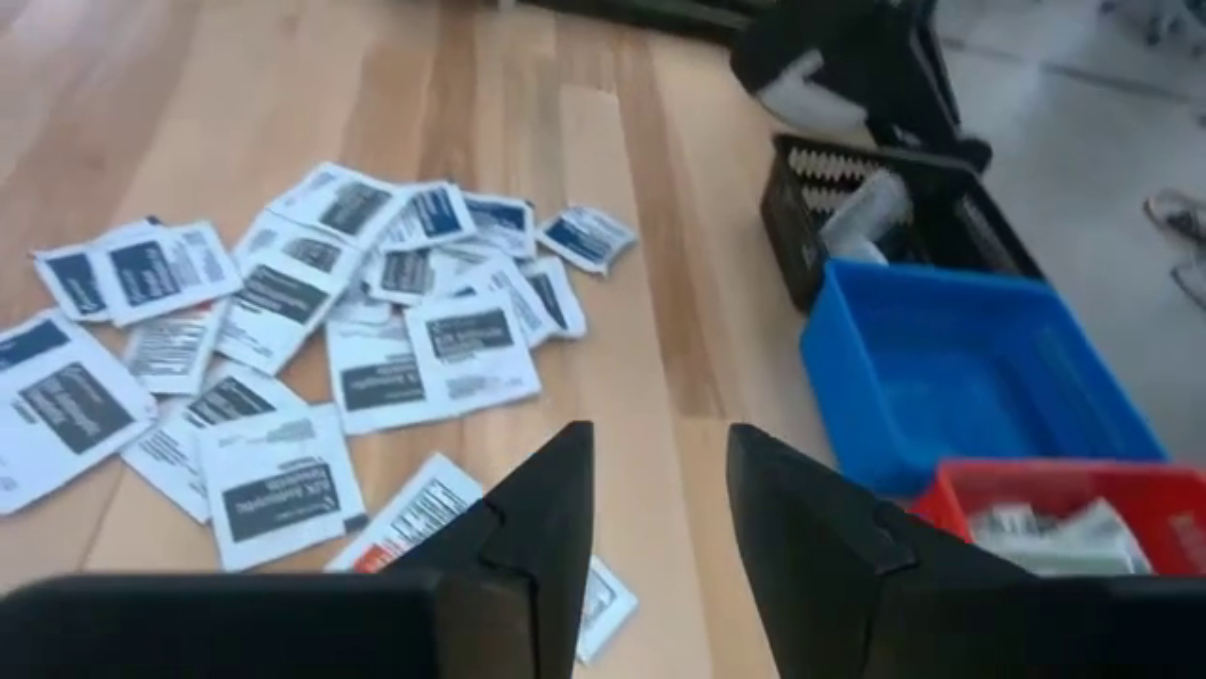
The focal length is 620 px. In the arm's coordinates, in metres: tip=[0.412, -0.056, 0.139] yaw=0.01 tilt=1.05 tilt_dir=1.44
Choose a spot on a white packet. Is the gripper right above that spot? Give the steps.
White packet: at (287, 502)
Where the gripper would land: (528, 639)
Error right in the picture ≈ -0.096 m
Error up in the picture ≈ 0.040 m
Picture right, in the arm's axes = (cos(yaw), sin(yaw)) = (cos(0.01), sin(0.01)) = (1.000, 0.010)
Picture up, in the arm's axes = (-sin(yaw), cos(yaw)) = (-0.010, 1.000)
Move = error right × picture right + error up × picture up = -0.096 × (1.000, 0.010) + 0.040 × (-0.010, 1.000) = (-0.096, 0.039) m
Goal = tip + move = (0.412, -0.056) + (-0.096, 0.039) = (0.316, -0.017) m
Length of the move = √((-0.096)² + 0.039²) = 0.104 m
Lined up (within 0.02 m)? 0.104 ≥ 0.02, so no
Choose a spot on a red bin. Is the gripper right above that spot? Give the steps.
Red bin: at (1154, 493)
Where the gripper would land: (528, 639)
Error right in the picture ≈ 0.282 m
Error up in the picture ≈ 0.070 m
Picture right, in the arm's axes = (cos(yaw), sin(yaw)) = (cos(0.01), sin(0.01)) = (1.000, 0.010)
Picture up, in the arm's axes = (-sin(yaw), cos(yaw)) = (-0.010, 1.000)
Move = error right × picture right + error up × picture up = 0.282 × (1.000, 0.010) + 0.070 × (-0.010, 1.000) = (0.281, 0.073) m
Goal = tip + move = (0.412, -0.056) + (0.281, 0.073) = (0.693, 0.017) m
Length of the move = √(0.281² + 0.073²) = 0.290 m
Lined up (within 0.02 m)? 0.290 ≥ 0.02, so no
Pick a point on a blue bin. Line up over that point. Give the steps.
Blue bin: at (961, 374)
Where the gripper would land: (528, 639)
Error right in the picture ≈ 0.245 m
Error up in the picture ≈ 0.158 m
Picture right, in the arm's axes = (cos(yaw), sin(yaw)) = (cos(0.01), sin(0.01)) = (1.000, 0.010)
Picture up, in the arm's axes = (-sin(yaw), cos(yaw)) = (-0.010, 1.000)
Move = error right × picture right + error up × picture up = 0.245 × (1.000, 0.010) + 0.158 × (-0.010, 1.000) = (0.243, 0.160) m
Goal = tip + move = (0.412, -0.056) + (0.243, 0.160) = (0.655, 0.104) m
Length of the move = √(0.243² + 0.160²) = 0.291 m
Lined up before moving (within 0.02 m)? 0.291 ≥ 0.02, so no
